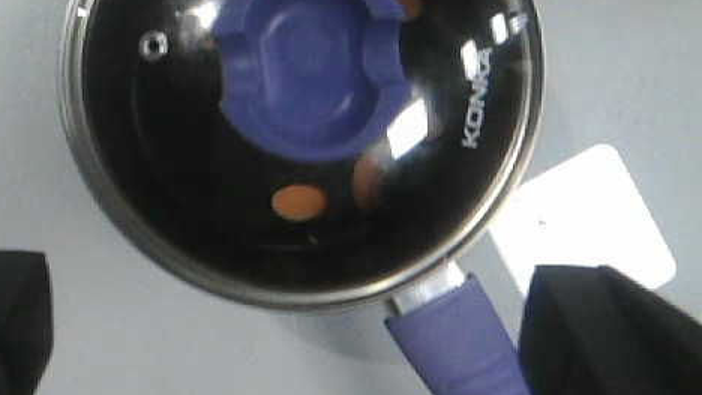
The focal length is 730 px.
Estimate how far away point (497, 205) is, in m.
0.266
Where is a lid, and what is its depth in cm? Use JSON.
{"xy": [302, 78], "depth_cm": 21.9}
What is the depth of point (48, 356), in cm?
10.0
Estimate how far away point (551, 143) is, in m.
0.356
